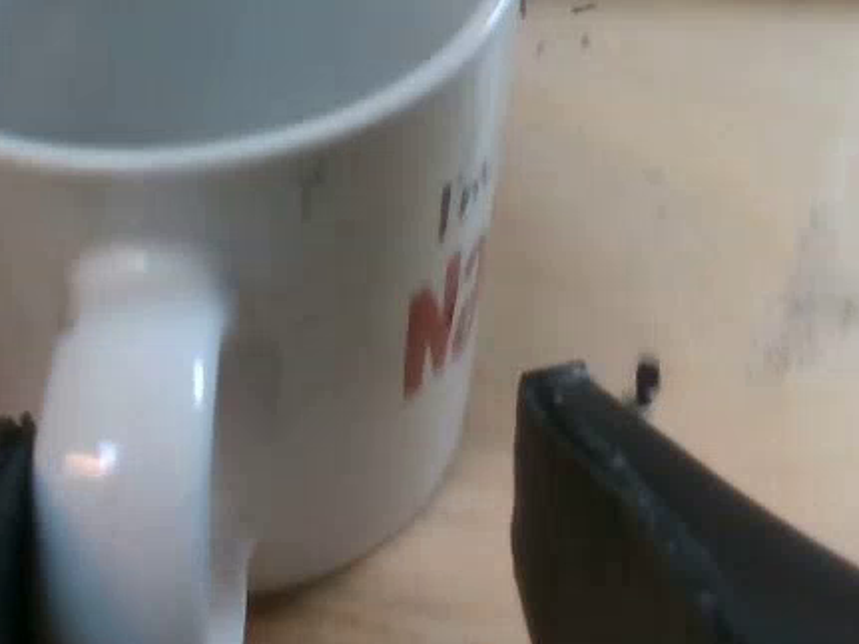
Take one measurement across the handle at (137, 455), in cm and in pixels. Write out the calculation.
Physical size: about 1.7 cm
Endpoints: (34, 455), (214, 455)
Size in pixels = 214 - 34 = 180 px
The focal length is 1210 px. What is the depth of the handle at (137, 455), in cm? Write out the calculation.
Depth = focal length * physical size / size in pixels = 1210 * 1.7 / 180 = 11.4 cm
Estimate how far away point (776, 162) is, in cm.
24.5
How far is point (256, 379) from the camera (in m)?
0.14
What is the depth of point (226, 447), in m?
0.15
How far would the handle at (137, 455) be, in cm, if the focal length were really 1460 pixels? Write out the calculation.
Depth = focal length * physical size / size in pixels = 1460 * 1.7 / 180 = 13.8 cm
